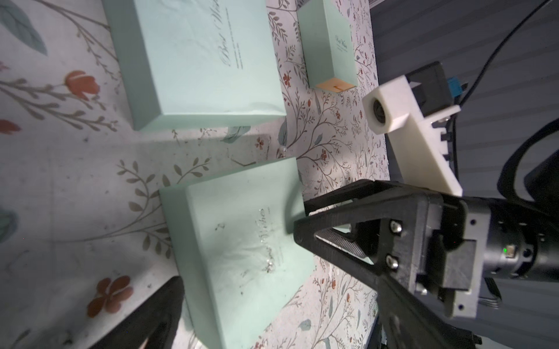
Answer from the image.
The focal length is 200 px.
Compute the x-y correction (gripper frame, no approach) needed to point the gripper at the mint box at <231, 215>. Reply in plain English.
Shift 26mm to the left and 20mm up.

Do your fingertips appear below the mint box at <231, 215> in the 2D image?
Yes.

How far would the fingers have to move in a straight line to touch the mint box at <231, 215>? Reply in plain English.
It measures 41mm.

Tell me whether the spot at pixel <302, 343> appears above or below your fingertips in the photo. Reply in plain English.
The spot at pixel <302, 343> appears below the fingertips in the photo.

